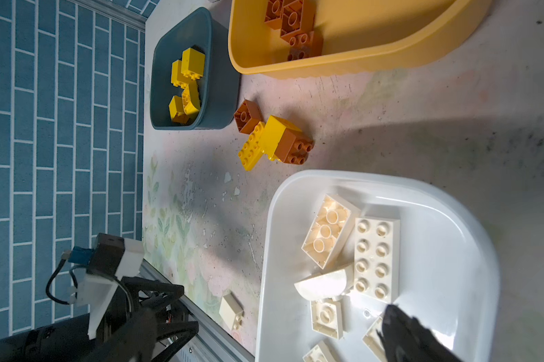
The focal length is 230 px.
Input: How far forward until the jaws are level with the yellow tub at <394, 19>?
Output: 18.3 cm
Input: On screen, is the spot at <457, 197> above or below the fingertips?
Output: above
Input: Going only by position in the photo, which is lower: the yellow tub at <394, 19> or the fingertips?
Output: the fingertips
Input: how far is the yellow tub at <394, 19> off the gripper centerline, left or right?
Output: right: 11.9 cm
